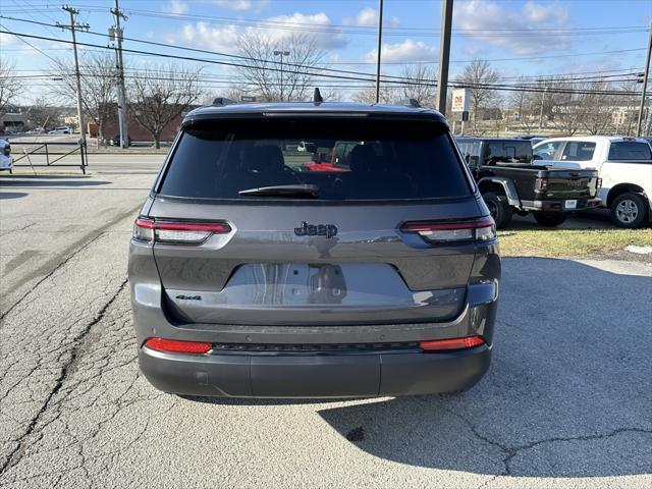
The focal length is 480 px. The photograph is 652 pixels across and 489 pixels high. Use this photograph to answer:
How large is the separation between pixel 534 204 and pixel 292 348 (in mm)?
7414

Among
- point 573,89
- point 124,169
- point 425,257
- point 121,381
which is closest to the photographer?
point 425,257

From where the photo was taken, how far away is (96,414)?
291 centimetres

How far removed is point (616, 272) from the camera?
611cm

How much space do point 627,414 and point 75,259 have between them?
6288 mm

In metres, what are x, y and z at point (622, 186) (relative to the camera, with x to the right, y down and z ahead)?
(5.95, -1.15, 9.65)

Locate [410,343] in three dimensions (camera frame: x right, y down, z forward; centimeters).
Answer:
(40, 47, 229)

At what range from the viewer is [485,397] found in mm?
3123

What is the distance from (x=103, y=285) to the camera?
533 cm

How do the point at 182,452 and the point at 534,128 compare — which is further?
the point at 534,128

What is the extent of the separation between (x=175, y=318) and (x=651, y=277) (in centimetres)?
595

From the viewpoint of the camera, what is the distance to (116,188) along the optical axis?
14633 millimetres

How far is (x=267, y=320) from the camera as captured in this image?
2217 millimetres

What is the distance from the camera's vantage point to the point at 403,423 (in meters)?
2.87

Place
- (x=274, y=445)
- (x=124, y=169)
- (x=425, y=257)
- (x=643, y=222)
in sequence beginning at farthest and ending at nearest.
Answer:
(x=124, y=169), (x=643, y=222), (x=274, y=445), (x=425, y=257)

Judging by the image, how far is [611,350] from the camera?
383 cm

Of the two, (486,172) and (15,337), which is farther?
(486,172)

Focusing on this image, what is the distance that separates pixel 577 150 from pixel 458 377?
1012 cm

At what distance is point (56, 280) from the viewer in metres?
5.50

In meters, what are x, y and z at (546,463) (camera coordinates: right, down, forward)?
(1.15, 1.14, 2.51)

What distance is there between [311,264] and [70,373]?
225 cm

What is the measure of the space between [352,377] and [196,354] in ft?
2.44

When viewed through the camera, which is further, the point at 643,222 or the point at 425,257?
the point at 643,222
